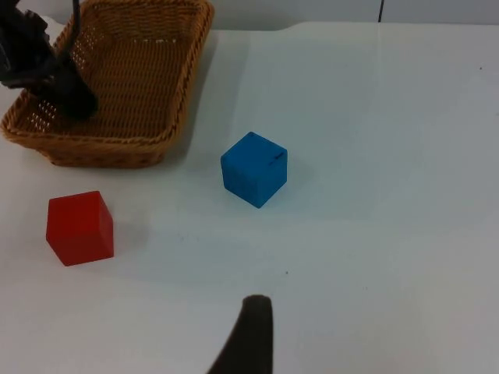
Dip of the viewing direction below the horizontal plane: 49°
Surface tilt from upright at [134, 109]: 89°
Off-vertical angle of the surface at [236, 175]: 1°
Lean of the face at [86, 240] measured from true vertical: 6°
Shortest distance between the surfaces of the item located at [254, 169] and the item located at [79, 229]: 12 centimetres
